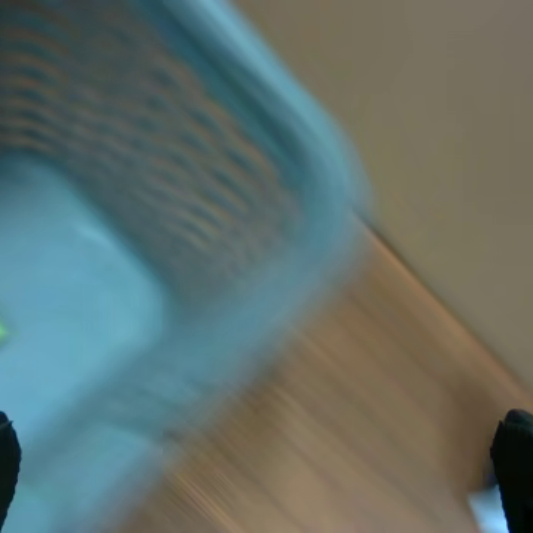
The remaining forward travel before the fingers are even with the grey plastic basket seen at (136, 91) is 25 cm.
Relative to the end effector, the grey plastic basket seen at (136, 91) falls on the left.
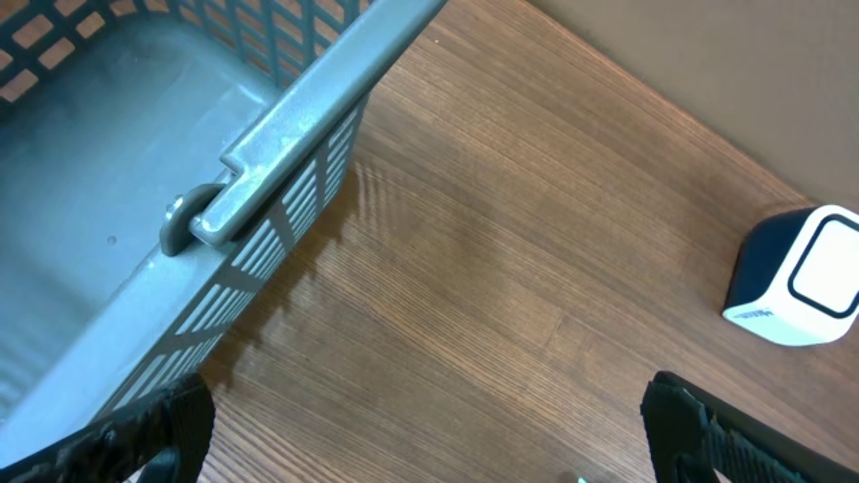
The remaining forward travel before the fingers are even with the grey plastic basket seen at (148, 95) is 31 cm.
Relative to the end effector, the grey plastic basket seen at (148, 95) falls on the left.
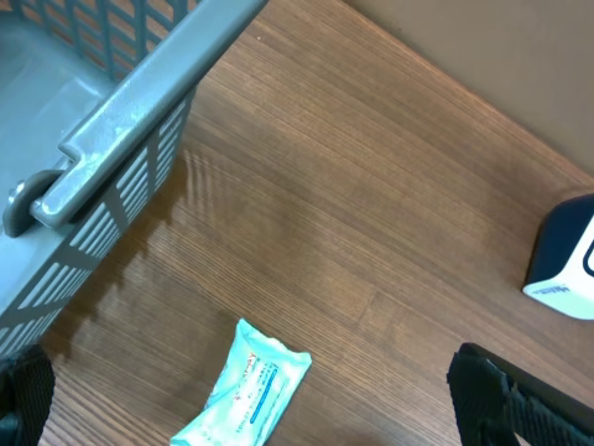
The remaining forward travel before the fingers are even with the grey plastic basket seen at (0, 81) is 31 cm.
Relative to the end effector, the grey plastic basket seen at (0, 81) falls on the left.
